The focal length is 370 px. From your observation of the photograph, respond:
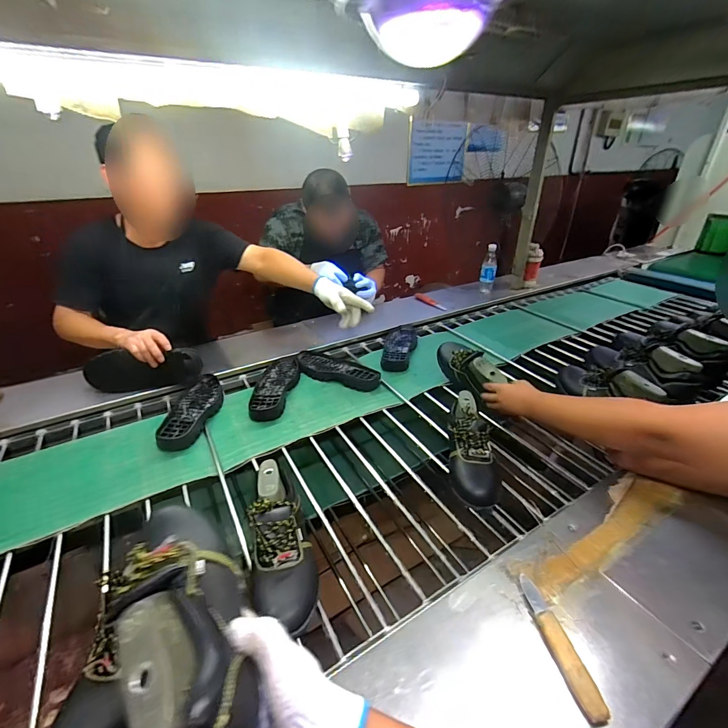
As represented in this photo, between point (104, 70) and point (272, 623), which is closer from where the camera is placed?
point (272, 623)

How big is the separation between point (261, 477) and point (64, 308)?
0.88 meters

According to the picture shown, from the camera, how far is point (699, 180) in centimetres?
186.9

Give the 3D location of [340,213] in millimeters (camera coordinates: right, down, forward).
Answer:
(-86, -551, 1377)

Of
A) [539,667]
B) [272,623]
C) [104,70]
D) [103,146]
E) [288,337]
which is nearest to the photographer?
[272,623]

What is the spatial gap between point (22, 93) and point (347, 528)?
4.015 feet

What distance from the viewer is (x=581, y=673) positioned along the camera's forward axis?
1.450 feet

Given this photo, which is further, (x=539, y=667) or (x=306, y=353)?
(x=306, y=353)

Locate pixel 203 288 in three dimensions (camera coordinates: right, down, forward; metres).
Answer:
(-0.541, -0.257, 1.266)

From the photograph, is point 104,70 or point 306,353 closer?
point 104,70

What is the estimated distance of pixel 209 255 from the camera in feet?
4.02

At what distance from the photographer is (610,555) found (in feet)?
1.91

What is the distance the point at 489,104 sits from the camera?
1.28 metres

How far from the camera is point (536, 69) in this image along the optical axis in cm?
125.0

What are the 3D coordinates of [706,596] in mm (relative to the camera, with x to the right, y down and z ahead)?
(487, 331, 533)

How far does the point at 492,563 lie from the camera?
581 millimetres

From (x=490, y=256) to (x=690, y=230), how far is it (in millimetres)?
1405

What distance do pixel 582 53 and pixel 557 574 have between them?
4.558 ft

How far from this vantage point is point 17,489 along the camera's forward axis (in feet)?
2.51

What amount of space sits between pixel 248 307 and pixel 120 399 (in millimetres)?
1605

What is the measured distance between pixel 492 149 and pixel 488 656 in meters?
2.06

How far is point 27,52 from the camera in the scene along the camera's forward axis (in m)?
0.70

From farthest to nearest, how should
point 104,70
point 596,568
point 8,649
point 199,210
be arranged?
point 199,210 > point 104,70 > point 8,649 > point 596,568
